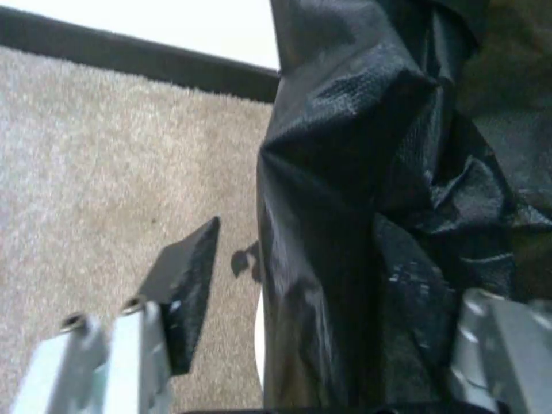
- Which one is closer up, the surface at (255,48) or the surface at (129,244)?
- the surface at (129,244)
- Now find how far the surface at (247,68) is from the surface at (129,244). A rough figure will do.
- approx. 28 cm
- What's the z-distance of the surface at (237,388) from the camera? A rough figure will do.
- approx. 33 cm
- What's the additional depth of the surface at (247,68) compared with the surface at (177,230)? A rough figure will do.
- approx. 8 cm
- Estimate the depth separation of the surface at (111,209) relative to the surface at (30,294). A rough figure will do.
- approx. 6 cm
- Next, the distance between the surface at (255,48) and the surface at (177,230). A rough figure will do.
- approx. 25 cm
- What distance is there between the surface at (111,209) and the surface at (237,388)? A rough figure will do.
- approx. 25 cm
